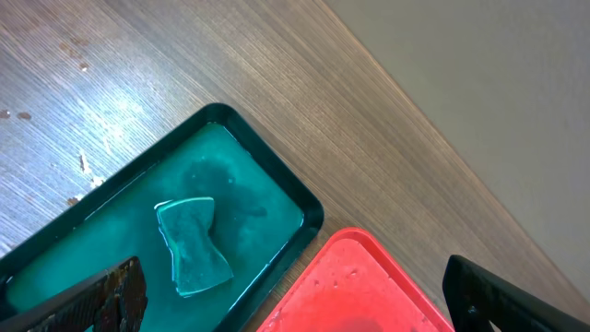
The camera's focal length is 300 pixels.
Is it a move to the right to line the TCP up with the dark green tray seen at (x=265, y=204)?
No.

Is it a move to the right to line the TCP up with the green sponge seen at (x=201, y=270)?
No.

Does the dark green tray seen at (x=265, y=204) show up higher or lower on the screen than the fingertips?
Higher.

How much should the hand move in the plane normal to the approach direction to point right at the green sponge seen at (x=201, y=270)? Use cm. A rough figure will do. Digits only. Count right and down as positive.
-9, 15

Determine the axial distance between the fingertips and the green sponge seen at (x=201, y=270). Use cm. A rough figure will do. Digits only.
15

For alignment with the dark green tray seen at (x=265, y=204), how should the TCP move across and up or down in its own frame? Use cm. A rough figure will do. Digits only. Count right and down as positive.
-4, 13

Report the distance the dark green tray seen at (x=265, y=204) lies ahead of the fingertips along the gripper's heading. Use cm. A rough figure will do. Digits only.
23

